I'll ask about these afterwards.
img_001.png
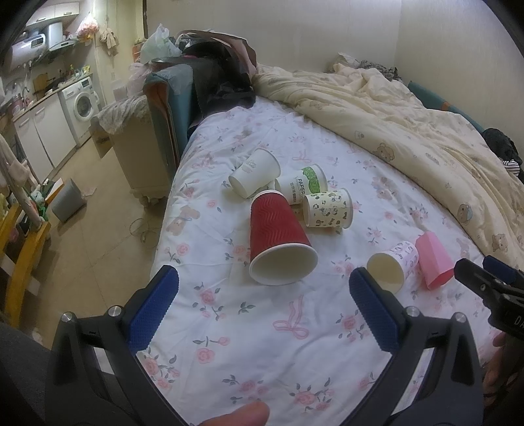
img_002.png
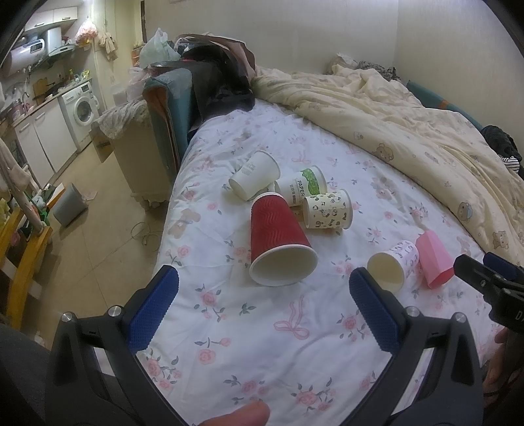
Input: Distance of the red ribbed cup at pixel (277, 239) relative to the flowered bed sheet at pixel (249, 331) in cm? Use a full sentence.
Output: Taking depth into account, the flowered bed sheet at pixel (249, 331) and the red ribbed cup at pixel (277, 239) are 12.4 cm apart.
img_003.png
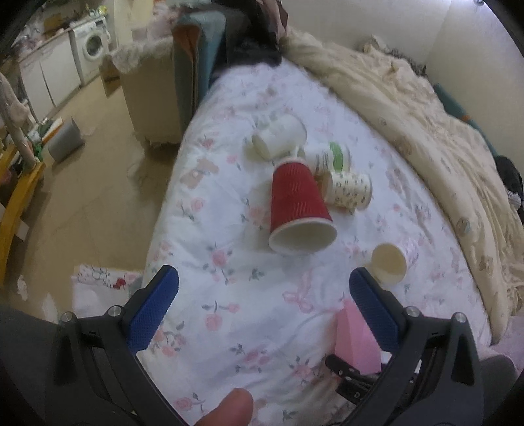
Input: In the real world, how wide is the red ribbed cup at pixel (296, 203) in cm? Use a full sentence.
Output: Width-wise, the red ribbed cup at pixel (296, 203) comes in at 7.3 cm.
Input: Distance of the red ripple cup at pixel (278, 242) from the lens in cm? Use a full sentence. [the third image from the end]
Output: The estimated depth of the red ripple cup at pixel (278, 242) from the camera is 22.4 cm.
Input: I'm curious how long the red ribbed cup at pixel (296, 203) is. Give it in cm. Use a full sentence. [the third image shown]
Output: Taking its longest dimension, the red ribbed cup at pixel (296, 203) measures about 12.9 cm.
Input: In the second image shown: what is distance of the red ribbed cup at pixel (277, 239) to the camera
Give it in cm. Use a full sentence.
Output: Relative to the camera, the red ribbed cup at pixel (277, 239) sits at a depth of 23.2 cm.
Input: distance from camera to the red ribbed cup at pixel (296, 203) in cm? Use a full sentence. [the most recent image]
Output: Measured from the camera, the red ribbed cup at pixel (296, 203) is 23.6 cm away.
